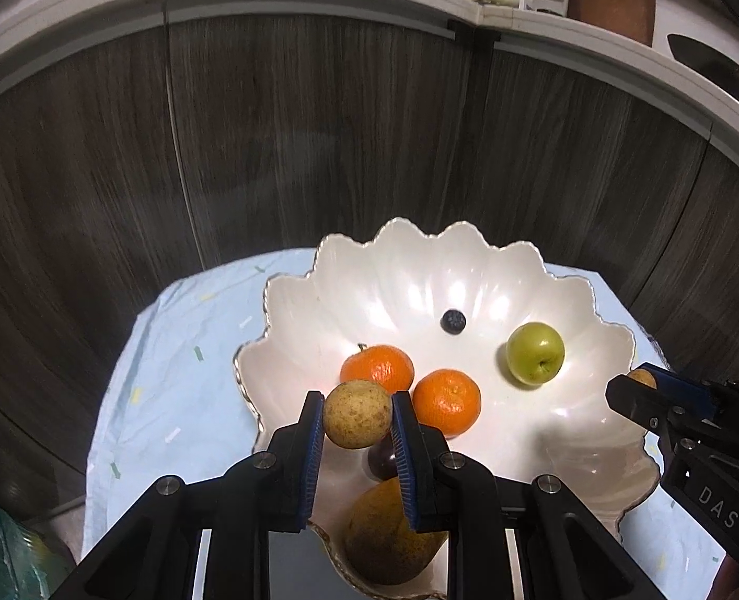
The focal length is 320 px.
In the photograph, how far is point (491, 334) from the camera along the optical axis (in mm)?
266

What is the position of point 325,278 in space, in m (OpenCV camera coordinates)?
(-0.032, -0.016, 0.234)

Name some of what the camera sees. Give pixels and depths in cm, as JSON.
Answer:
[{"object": "white scalloped bowl", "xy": [466, 272], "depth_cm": 27.8}, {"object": "blueberry", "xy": [454, 320], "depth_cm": 26.1}, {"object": "green apple", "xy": [535, 352], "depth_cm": 20.7}, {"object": "mango", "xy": [388, 539], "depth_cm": 10.0}, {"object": "small brown round fruit", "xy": [357, 414], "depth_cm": 10.2}, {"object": "blue cloth", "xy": [179, 351], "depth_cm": 22.6}]

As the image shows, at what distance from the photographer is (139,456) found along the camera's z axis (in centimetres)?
15.6

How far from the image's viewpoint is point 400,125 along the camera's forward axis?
0.414 meters

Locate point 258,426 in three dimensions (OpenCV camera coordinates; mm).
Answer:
(-52, 60, 138)

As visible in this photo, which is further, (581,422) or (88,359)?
(88,359)

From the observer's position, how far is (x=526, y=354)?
210 mm

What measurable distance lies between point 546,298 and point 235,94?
1.170 ft

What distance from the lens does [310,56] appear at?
27.3 cm

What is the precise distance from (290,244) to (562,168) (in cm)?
40.7

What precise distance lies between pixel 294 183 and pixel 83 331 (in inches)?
12.68

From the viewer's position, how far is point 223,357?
0.752 feet

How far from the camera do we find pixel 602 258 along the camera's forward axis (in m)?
0.378

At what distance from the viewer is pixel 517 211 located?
47.5 centimetres

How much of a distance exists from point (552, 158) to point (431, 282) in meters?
0.310

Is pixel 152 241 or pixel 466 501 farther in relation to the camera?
pixel 152 241

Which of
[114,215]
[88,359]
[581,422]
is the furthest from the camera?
[88,359]
